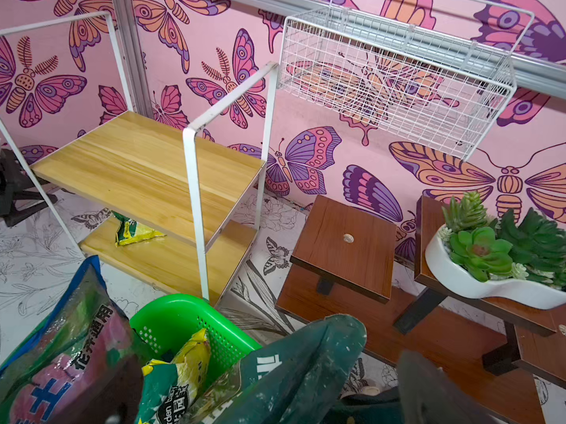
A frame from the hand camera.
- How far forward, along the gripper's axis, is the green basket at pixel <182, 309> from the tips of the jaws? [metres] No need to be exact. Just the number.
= 0.24
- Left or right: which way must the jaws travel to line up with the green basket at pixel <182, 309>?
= left
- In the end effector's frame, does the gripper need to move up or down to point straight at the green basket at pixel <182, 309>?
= down
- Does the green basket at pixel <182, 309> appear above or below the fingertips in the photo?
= above
